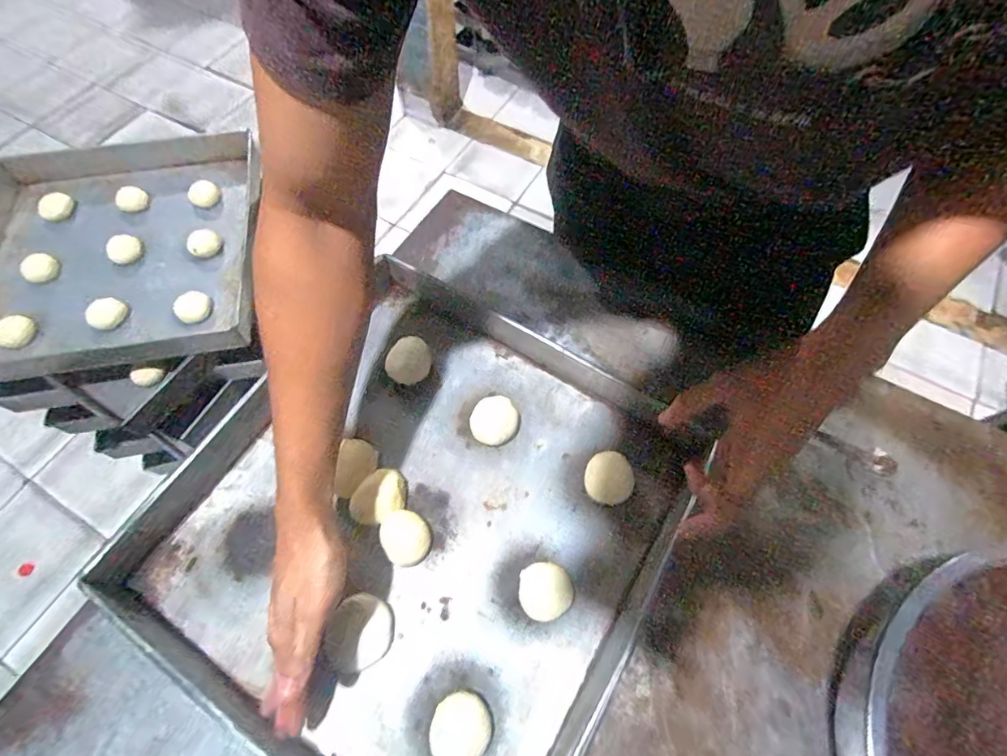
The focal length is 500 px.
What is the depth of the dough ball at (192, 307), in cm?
82.2
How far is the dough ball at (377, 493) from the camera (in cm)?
53.3
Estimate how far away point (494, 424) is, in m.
0.566
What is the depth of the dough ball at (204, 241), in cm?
87.5
